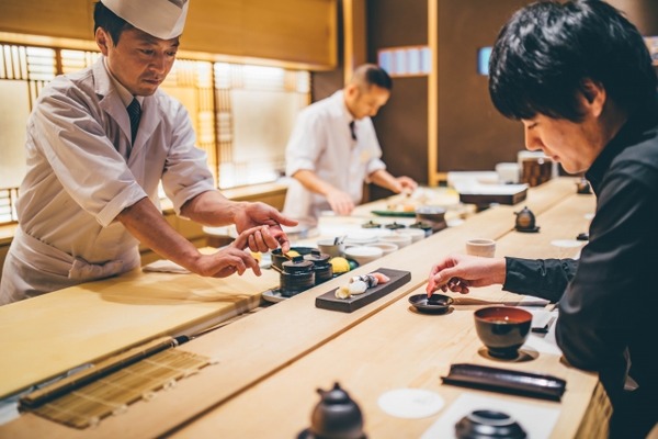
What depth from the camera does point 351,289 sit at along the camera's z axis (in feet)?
6.32

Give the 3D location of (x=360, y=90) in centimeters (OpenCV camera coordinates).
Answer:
(24, -97, 460)

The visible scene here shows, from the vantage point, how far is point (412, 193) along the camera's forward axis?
4617 mm

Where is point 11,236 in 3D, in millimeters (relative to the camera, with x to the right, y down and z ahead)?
(-1972, 106, 3789)

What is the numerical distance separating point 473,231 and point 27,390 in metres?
2.29

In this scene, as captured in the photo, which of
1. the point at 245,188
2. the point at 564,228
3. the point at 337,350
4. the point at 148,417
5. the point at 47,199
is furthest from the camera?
the point at 245,188

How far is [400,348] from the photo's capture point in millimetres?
1563

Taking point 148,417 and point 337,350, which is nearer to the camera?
point 148,417

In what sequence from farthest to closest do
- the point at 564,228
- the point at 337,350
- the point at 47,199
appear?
the point at 564,228
the point at 47,199
the point at 337,350

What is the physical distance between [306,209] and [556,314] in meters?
3.13

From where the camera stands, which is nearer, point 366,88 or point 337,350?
point 337,350

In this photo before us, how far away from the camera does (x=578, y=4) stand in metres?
1.43

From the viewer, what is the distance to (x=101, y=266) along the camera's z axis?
242 cm

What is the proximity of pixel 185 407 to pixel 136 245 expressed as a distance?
150cm

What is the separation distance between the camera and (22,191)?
2436mm

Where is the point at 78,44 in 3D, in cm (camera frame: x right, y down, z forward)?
(-168, -118, 410)

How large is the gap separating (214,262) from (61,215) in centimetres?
74

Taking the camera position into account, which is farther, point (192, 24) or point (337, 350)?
point (192, 24)

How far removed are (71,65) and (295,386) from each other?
3.83 metres

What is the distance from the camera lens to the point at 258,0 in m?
5.46

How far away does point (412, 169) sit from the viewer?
676cm

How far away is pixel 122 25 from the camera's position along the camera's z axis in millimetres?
2238

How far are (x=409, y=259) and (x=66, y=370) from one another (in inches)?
57.5
